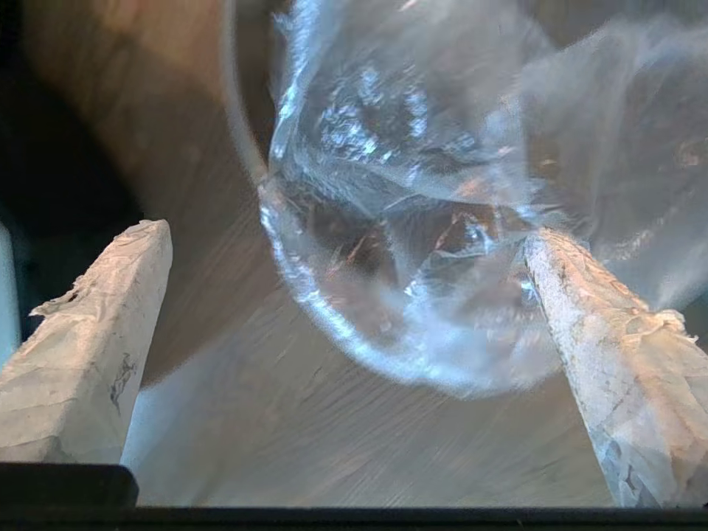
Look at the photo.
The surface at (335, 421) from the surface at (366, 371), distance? Approximately 10.3 cm.
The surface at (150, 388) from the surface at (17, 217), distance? Approximately 45.5 cm.
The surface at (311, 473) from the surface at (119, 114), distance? Approximately 55.8 cm.
